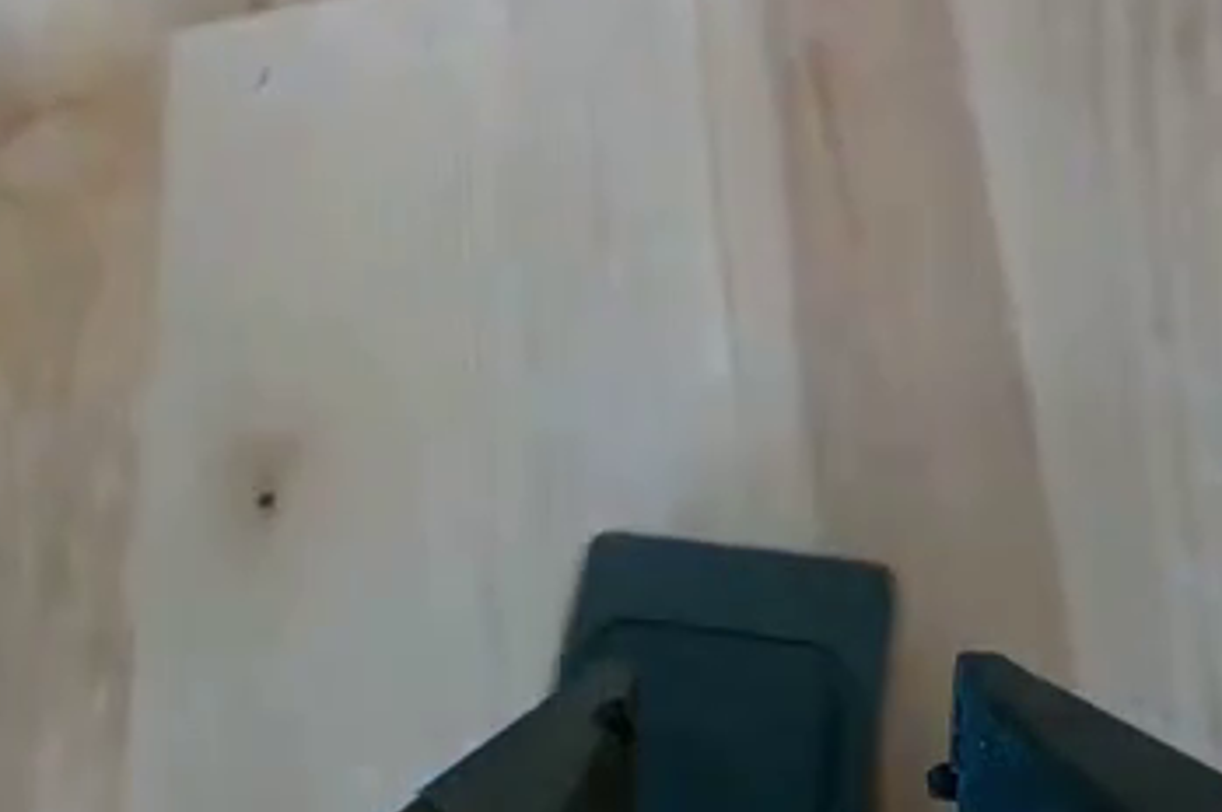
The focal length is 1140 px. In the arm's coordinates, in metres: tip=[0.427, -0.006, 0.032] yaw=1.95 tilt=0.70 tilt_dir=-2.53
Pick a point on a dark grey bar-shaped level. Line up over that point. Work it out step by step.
Dark grey bar-shaped level: pixel (719, 796)
Spot straight below the gripper: (834, 738)
Error right in the image ≈ -0.013 m
Error up in the image ≈ -0.007 m
Image right, in the arm's axes = (cos(yaw), sin(yaw)) = (cos(1.95), sin(1.95)) = (-0.370, 0.929)
Image up, in the arm's axes = (-sin(yaw), cos(yaw)) = (-0.929, -0.370)
Move = error right × image right + error up × image up = -0.013 × (-0.370, 0.929) + (-0.007) × (-0.929, -0.370) = (0.011, -0.009) m
Target = tip + move = (0.427, -0.006) + (0.011, -0.009) = (0.438, -0.015) m
Length of the move = √(0.011² + (-0.009)²) = 0.014 m
Lined up already (within 0.02 m)? 0.014 < 0.02, so yes
